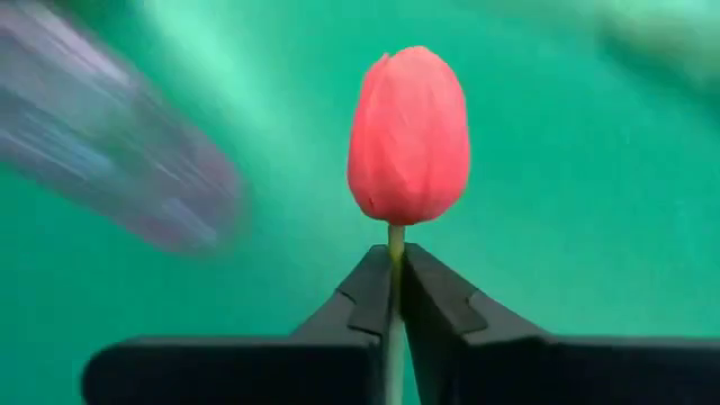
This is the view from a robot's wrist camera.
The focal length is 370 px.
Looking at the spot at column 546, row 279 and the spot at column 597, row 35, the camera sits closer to the spot at column 546, row 279.
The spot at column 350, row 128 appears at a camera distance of 25.1 cm.
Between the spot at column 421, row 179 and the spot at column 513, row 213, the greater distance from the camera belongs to the spot at column 513, row 213.
